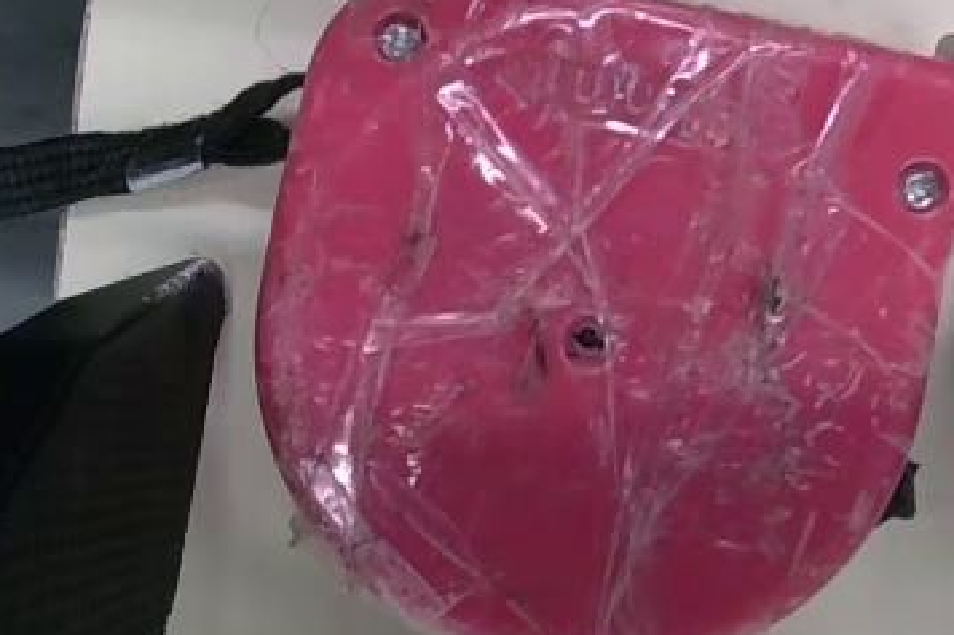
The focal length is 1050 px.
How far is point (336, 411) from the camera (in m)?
0.085
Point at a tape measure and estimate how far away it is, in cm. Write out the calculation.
Location: (609, 317)
Endpoints: (266, 254), (919, 403)
Size in the image = sqrt((919 - 266)^2 + (403 - 254)^2) = 670 px
Real size: about 5.6 cm
Distance = focal length * real size / size in the image = 1050 * 5.6 / 670 = 8.8 cm
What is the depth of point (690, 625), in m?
0.086
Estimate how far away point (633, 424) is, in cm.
8.6
